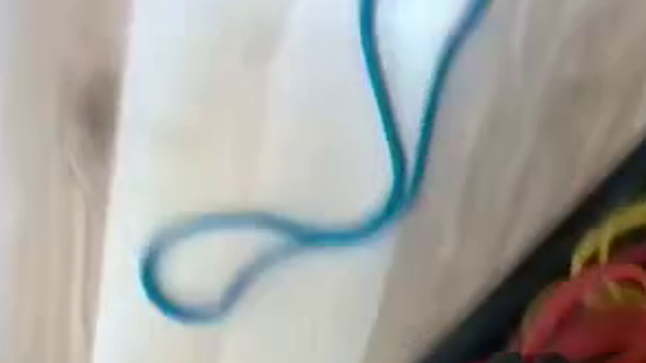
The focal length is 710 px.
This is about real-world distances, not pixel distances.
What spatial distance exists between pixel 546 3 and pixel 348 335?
10.3 cm

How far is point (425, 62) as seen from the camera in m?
0.17

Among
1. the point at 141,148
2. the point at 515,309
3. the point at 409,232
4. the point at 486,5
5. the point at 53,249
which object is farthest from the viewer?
the point at 53,249

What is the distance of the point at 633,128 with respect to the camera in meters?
0.15

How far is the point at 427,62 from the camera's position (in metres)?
0.17

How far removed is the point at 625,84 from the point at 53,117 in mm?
161

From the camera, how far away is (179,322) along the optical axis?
0.23 meters

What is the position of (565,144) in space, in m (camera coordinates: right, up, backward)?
(0.057, 0.009, -0.163)

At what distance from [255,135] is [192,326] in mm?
65

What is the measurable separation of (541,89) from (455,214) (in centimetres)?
3.8

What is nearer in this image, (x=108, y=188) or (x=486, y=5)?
(x=486, y=5)

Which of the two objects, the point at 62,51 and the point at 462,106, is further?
the point at 62,51

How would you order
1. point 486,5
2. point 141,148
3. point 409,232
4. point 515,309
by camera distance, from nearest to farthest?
point 515,309
point 486,5
point 409,232
point 141,148

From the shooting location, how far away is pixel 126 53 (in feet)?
0.69

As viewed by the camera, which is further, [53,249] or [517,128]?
[53,249]

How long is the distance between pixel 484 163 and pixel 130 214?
4.28 inches

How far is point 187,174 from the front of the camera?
212 mm

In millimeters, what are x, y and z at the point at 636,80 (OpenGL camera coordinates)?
(70, 23, -153)

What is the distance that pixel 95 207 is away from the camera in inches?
9.03

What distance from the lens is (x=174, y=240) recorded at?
220mm

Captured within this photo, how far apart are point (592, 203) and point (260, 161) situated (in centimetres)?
10.8

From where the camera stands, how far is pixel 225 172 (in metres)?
0.21

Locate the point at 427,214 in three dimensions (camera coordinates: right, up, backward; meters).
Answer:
(0.027, -0.008, -0.182)
